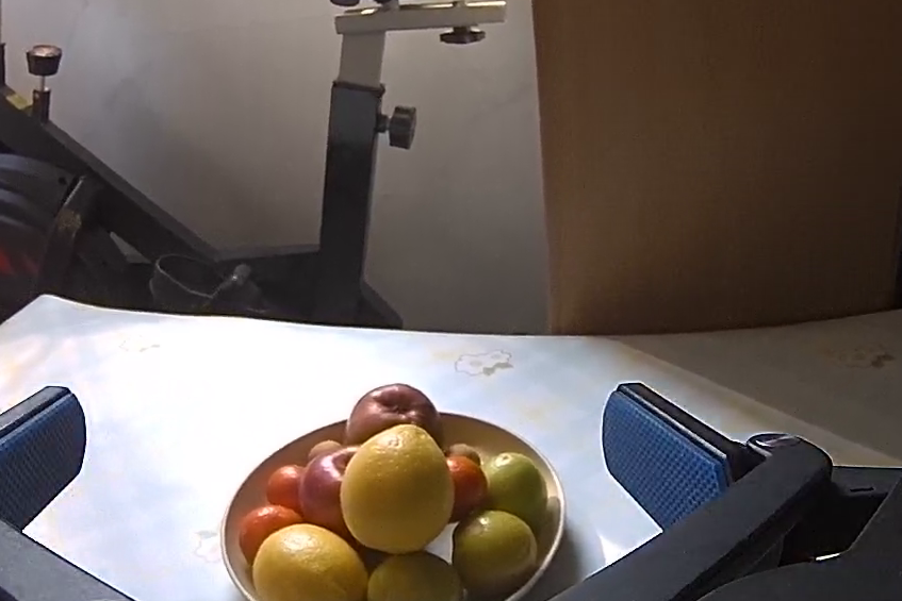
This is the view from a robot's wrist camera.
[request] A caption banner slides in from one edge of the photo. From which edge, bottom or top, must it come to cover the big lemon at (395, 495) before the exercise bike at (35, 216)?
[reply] bottom
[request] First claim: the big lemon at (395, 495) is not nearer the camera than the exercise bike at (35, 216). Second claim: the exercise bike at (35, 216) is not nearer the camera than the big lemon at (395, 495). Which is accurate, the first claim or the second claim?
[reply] the second claim
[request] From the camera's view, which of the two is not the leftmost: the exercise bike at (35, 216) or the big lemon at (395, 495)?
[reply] the big lemon
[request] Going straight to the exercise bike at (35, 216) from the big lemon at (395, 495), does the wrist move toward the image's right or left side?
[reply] left
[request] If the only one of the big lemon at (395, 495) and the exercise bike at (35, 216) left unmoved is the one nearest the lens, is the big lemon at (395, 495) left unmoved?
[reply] yes
